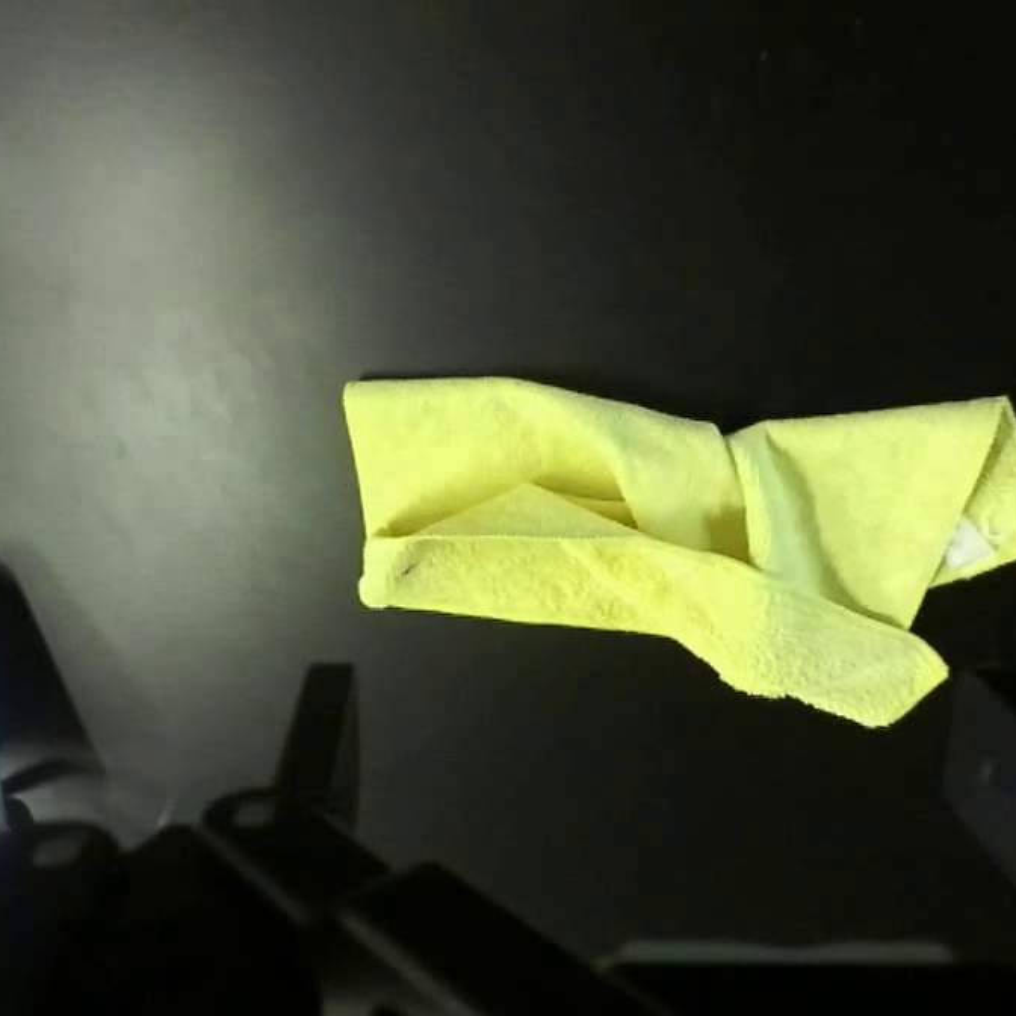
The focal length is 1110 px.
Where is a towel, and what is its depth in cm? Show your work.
Location: (670, 581)
Endpoints: (365, 540), (1010, 565)
Size in pixels = √((1010 - 365)² + (565 - 540)²) = 645 px
Physical size ≈ 32.4 cm
Distance = focal length · physical size / size in pixels = 1110 · 32.4 / 645 = 55.8 cm
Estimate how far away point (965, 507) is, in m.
0.518
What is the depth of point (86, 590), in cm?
70.7
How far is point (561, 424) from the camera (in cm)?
56.1
